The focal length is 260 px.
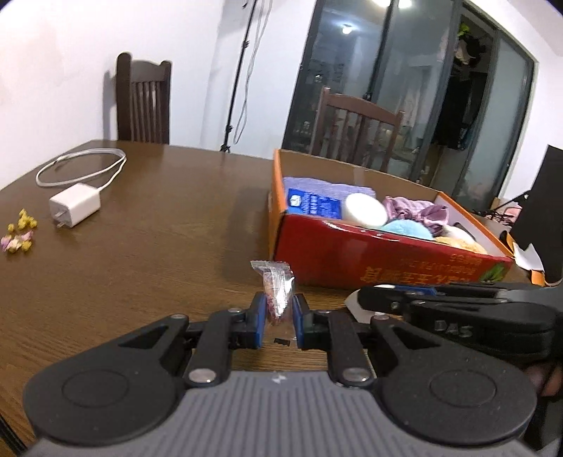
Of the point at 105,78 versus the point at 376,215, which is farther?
the point at 105,78

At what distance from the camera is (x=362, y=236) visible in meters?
0.213

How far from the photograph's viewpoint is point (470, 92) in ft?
7.145

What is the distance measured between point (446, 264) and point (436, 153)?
353.2 cm

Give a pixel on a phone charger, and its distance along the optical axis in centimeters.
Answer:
(75, 205), 22.8 centimeters

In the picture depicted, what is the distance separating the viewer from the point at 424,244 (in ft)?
0.727

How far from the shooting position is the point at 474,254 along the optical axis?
0.757 feet

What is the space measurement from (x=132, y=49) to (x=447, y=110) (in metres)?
3.237

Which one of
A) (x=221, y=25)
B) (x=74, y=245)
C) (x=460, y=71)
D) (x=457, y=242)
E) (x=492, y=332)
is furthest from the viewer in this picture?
(x=460, y=71)

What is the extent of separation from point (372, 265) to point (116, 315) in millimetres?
221

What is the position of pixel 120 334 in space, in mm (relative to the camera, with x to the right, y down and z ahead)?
(-114, 70, 152)

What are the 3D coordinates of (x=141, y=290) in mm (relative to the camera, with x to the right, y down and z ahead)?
(-115, 45, 193)

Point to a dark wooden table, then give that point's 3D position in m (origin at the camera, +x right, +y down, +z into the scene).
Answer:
(158, 228), at (-0.136, -0.008, 0.270)

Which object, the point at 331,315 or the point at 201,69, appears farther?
the point at 201,69

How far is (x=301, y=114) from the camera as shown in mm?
1815

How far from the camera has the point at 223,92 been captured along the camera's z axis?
5.171 ft

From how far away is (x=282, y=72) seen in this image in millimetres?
1532

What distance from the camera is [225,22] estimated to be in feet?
4.238

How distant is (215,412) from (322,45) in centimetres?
206.9
